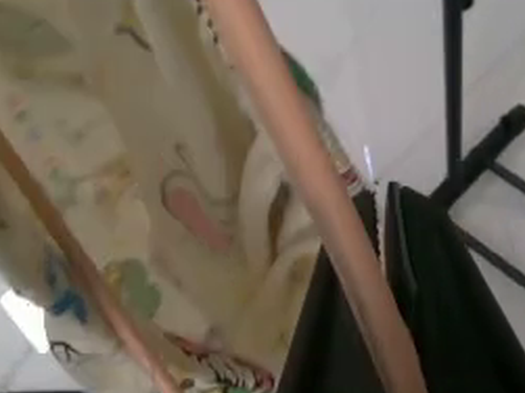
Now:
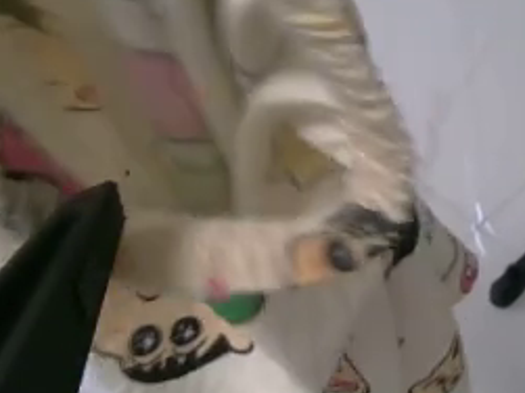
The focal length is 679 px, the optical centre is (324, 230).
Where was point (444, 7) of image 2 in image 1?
out of view
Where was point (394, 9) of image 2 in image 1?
out of view
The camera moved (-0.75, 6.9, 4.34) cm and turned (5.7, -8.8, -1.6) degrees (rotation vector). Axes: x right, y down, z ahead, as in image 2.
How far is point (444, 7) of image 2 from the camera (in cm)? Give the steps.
In image 1: out of view, so can't triangulate
Depth ≈ 150.9 cm
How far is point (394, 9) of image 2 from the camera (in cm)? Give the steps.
In image 1: out of view, so can't triangulate
Depth ≈ 155.2 cm
